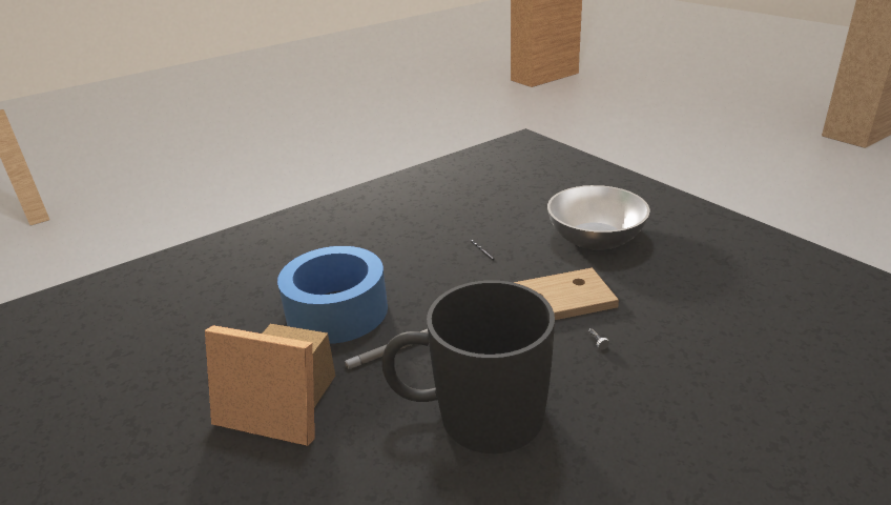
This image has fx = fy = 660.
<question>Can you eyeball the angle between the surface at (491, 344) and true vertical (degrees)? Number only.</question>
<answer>4</answer>
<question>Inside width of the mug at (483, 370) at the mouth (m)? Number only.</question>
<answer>0.09</answer>
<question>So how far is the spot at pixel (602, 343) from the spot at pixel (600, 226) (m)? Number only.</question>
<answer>0.23</answer>
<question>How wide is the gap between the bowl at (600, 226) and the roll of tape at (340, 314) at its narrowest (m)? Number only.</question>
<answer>0.21</answer>
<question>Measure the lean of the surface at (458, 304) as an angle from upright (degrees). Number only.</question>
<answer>1</answer>
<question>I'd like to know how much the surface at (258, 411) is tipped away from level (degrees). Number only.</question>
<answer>74</answer>
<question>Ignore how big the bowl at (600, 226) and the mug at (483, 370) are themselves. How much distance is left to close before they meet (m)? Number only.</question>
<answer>0.21</answer>
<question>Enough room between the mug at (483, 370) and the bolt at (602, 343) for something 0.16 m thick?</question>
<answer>No.</answer>
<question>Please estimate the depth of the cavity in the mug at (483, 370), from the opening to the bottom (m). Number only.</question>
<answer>0.10</answer>
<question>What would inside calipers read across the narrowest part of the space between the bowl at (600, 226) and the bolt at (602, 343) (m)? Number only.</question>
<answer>0.13</answer>
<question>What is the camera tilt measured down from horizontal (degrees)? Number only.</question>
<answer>31</answer>
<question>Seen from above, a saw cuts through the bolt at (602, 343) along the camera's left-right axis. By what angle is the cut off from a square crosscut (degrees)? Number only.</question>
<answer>18</answer>
